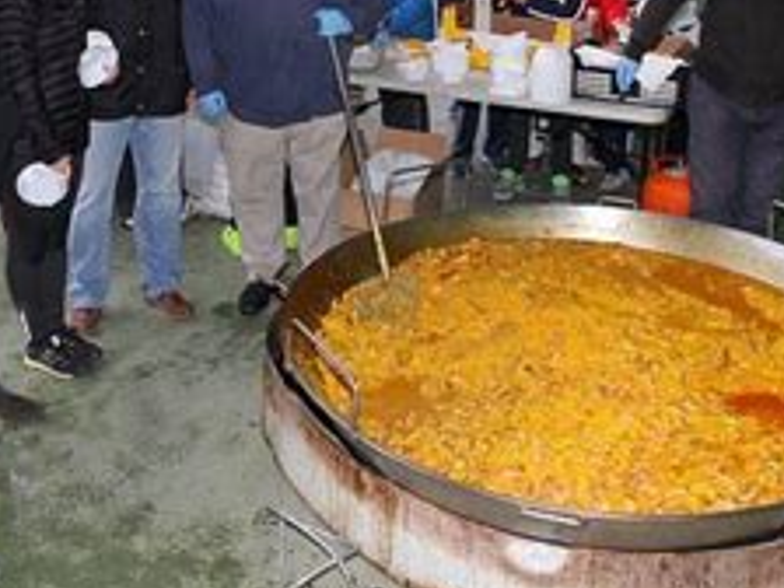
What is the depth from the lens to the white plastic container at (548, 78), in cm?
500.0
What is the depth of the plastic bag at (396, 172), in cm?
559.6
